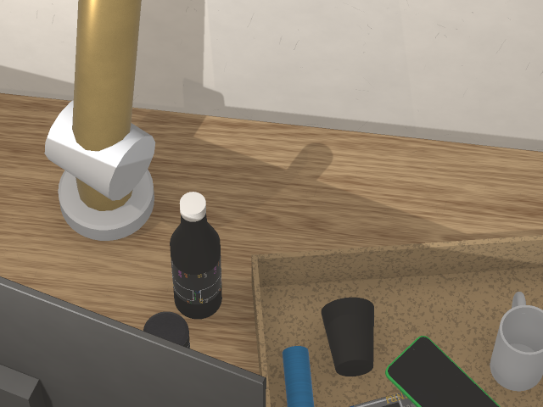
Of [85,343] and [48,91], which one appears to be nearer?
[85,343]

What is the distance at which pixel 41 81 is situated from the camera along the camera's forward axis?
245.8cm

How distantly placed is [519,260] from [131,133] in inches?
20.10

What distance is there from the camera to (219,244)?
2.123 metres

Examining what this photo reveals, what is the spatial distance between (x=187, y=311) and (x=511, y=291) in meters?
0.407

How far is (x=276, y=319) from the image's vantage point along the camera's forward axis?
2.227 metres

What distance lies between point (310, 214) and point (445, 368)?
0.298 m

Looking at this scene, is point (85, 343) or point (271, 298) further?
point (271, 298)

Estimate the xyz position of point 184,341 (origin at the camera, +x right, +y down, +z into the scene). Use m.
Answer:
(-0.100, 0.159, 2.067)

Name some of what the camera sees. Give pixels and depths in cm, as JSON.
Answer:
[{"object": "bottle", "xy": [196, 260], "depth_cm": 210.6}]

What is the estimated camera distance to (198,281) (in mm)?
2144

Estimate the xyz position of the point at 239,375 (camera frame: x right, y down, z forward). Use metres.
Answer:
(-0.030, 0.160, 1.669)

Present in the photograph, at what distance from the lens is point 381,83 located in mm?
2362

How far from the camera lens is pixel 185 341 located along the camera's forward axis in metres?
2.068

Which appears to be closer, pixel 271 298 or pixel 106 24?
pixel 106 24

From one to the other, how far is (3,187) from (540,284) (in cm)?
69.9

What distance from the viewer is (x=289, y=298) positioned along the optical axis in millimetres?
2242

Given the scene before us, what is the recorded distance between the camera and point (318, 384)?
2181mm
